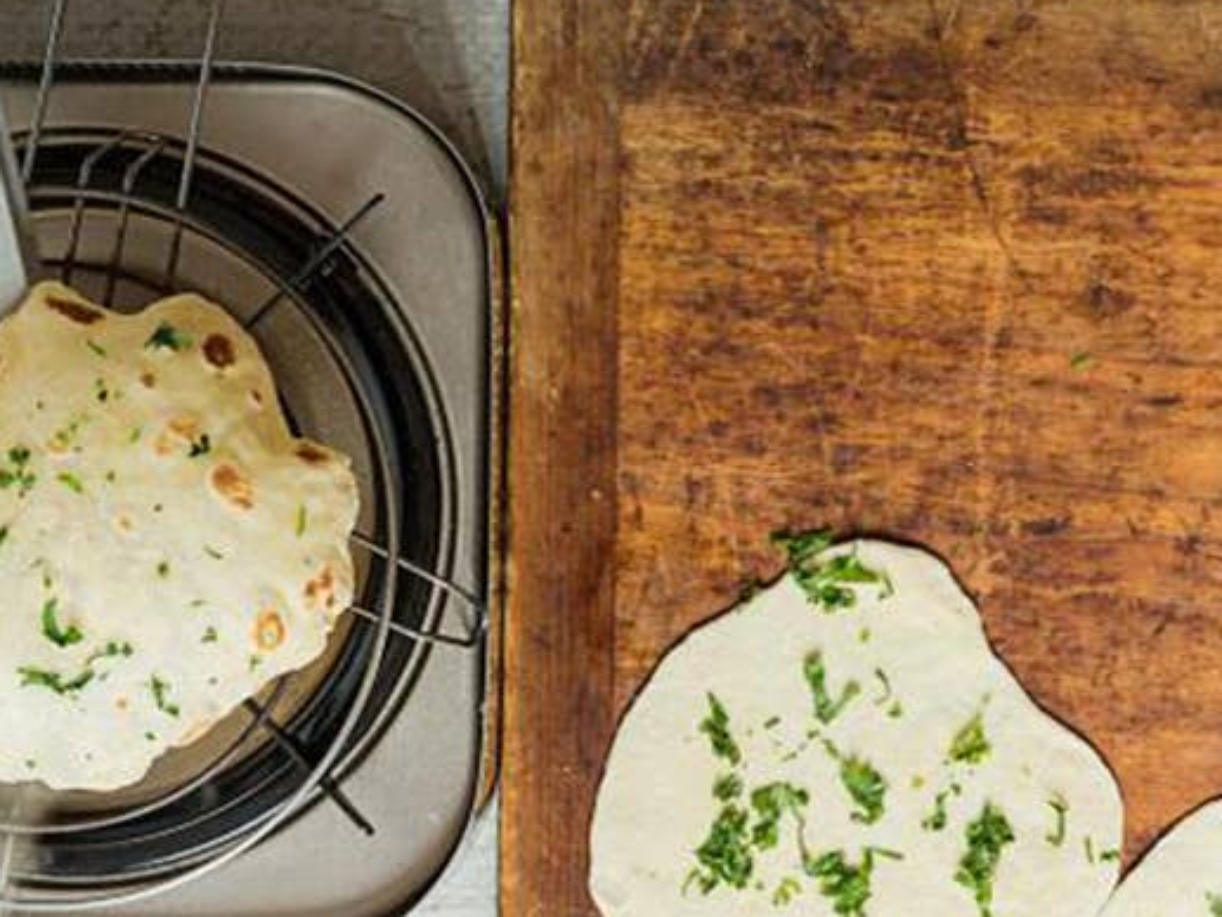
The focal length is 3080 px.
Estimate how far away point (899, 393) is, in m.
0.944
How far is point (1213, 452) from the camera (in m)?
0.941
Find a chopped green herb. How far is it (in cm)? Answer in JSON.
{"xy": [984, 856], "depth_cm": 94.0}
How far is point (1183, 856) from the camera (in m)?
0.943
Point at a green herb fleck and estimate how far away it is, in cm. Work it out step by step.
Pixel: (828, 568)
Opposite edges: (774, 537), (887, 596)
Size in the image = √((887 - 774)² + (596 - 537)²) = 127 px
Actual size ≈ 3.9 cm
Distance from the camera = focal length × actual size / size in the image = 3080 × 3.9 / 127 = 94.6 cm
